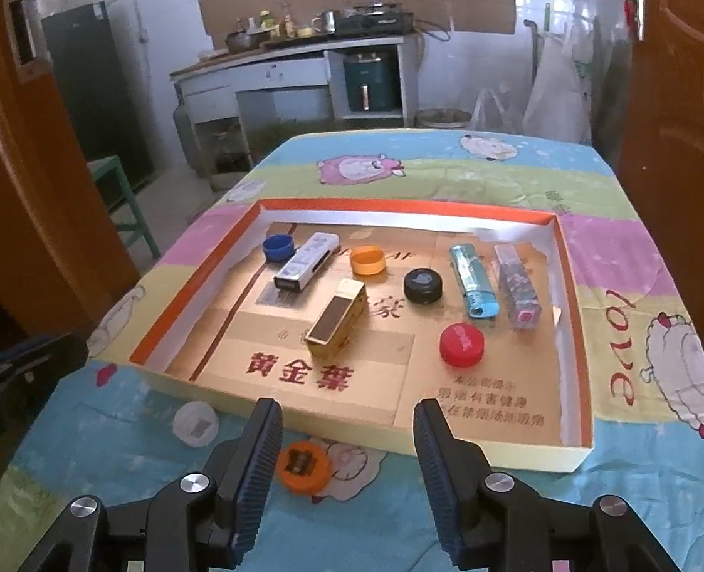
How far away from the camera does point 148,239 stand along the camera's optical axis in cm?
160.1

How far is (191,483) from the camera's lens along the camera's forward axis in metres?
0.072

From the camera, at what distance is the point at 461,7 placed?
154.2cm

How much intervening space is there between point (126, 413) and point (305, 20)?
7.277 ft

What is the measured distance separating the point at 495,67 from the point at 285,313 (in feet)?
6.385

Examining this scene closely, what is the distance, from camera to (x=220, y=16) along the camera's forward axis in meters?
1.855

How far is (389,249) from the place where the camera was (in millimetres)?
350

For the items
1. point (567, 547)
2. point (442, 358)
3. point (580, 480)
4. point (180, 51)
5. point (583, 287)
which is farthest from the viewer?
point (180, 51)

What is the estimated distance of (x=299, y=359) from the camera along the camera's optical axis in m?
0.264

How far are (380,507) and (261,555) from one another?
0.229ft

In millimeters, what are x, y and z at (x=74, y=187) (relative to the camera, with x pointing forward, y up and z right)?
(287, 97, -259)

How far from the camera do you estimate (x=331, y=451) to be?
209 mm

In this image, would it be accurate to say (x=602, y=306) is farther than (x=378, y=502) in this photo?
Yes

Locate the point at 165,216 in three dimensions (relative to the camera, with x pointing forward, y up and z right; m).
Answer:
(2.038, 0.415, -1.079)

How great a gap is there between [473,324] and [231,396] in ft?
0.558

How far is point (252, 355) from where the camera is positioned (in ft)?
0.895

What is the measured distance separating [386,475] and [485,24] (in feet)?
6.905

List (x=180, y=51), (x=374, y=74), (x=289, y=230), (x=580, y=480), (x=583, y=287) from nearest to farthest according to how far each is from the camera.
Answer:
(x=580, y=480) → (x=583, y=287) → (x=289, y=230) → (x=374, y=74) → (x=180, y=51)

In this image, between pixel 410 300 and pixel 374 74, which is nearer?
pixel 410 300

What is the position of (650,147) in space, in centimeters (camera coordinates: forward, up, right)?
(66.6, 33.8, 69.7)

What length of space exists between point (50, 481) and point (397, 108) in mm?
1799

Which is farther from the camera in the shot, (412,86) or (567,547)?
(412,86)

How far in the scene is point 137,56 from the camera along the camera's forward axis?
2.097 meters
